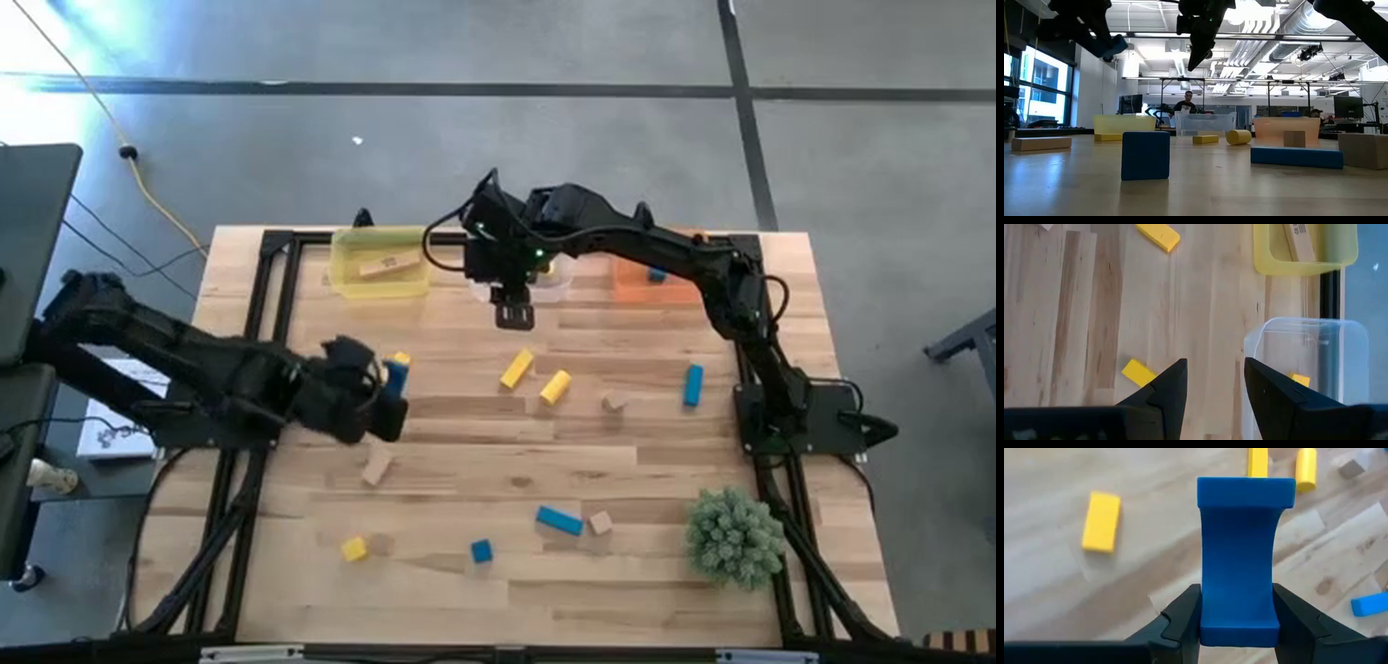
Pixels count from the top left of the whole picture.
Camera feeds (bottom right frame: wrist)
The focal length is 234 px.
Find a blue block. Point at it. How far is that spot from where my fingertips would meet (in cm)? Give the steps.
Where the fingertips would meet: pixel (1235, 597), depth ~ 11.0 cm
Blue block: pixel (1242, 561), depth ~ 9.4 cm
Ahead = object depth - fingertip depth = 9.4 - 11.0 = -1.6 cm
Right of the fingertips ~ 0.2 cm
Down from the fingertips ~ -1.7 cm
Total distance = sqrt(ahead**2 + right**2 + down**2) = sqrt((-1.6)**2 + 0.2**2 + (-1.7)**2) = 2.3 cm
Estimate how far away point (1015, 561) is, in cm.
22.0
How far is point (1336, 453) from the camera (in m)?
0.402
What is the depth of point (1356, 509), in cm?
39.2
